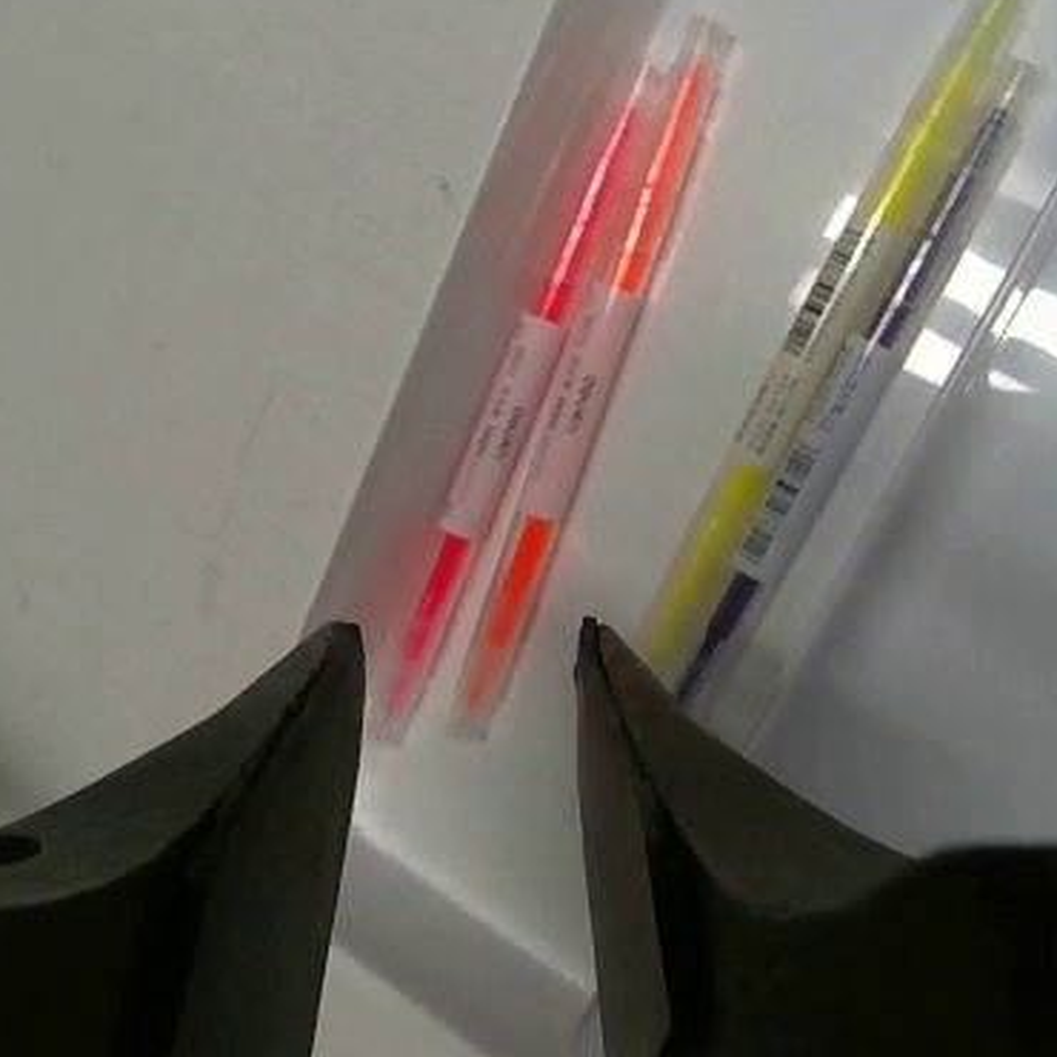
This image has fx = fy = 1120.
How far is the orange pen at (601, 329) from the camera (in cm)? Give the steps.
Actual size ≈ 15.4 cm
Edge pixels: (460, 730), (710, 24)
Size in pixels = √((710 - 460)² + (730 - 24)²) = 749 px
Distance from the camera = focal length · actual size / size in pixels = 1120 · 15.4 / 749 = 23.0 cm
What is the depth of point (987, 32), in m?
0.196
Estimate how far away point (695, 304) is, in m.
0.221
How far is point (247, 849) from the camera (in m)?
0.087
